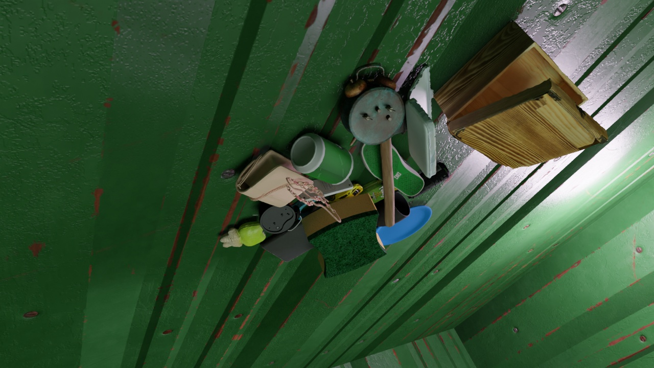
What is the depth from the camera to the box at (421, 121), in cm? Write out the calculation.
Edge pixels: (421, 67), (428, 177)
True span across the view ≈ 24.2 cm
Span in the image = √((428 − 421)² + (177 − 67)²) = 110 px
Focal length ≈ 470 px
Distance from the camera = focal length × true span / span in the image = 470 × 24.2 / 110 = 103.4 cm
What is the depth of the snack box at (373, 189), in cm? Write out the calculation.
Edge pixels: (374, 179), (374, 203)
True span across the view ≈ 6.7 cm
Span in the image = 203 − 179 = 24 px
Distance from the camera = focal length × true span / span in the image = 470 × 6.7 / 24 = 131.2 cm
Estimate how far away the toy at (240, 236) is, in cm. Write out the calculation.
Edge pixels: (222, 244), (263, 229)
True span across the view ≈ 11.1 cm
Span in the image = √((263 − 222)² + (244 − 229)²) = 44 px
Distance from the camera = focal length × true span / span in the image = 470 × 11.1 / 44 = 118.6 cm
